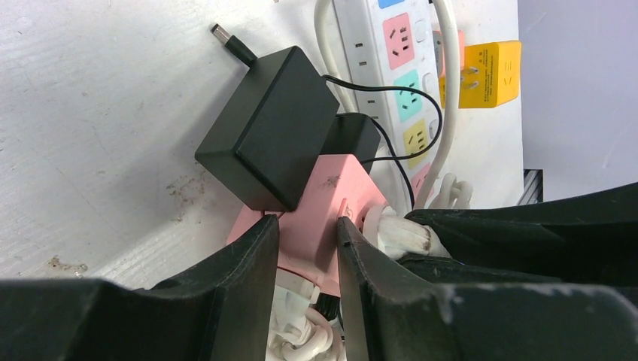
Prompt: Looking at this photo, would you say point <499, 259> is nearer to the camera than point <303, 31>?
Response: Yep.

Prompt: Looking at this photo, would you say point <239, 228> is nearer to the camera than point <588, 139>?
Response: Yep.

Prompt: Looking at this photo, would you say point <537, 216> is nearer to the camera than point <592, 325>?
Response: Nope.

Prompt: how far point <588, 139> from point <499, 259>
Measure in inches.
Response: ~21.4 in.

Prompt: Could you estimate how far point <19, 215> is from the camera? Measure in inches.
Response: ~5.3 in.

